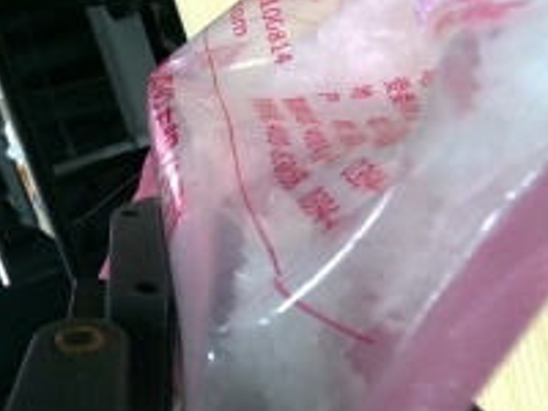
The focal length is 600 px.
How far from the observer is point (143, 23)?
154.4cm

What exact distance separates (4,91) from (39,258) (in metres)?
0.797

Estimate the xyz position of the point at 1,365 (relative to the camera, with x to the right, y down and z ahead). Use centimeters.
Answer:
(-100.1, 59.1, 202.2)

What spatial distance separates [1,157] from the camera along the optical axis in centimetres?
155.8

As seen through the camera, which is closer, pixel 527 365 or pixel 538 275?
pixel 538 275

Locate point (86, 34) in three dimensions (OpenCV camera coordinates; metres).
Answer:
(-0.632, -0.579, 1.968)

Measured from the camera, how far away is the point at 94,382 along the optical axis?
0.064 meters

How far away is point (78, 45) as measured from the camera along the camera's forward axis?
6.421 feet

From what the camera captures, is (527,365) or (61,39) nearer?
(527,365)

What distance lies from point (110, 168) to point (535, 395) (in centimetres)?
159.8

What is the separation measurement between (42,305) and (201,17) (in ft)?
5.835

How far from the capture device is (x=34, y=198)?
142.9 cm

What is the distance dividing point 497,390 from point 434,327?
1.112 feet

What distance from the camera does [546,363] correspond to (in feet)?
1.065

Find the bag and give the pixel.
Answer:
[395, 198]

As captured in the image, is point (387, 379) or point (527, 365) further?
point (527, 365)

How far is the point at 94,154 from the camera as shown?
1687 millimetres

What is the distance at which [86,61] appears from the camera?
77.41 inches
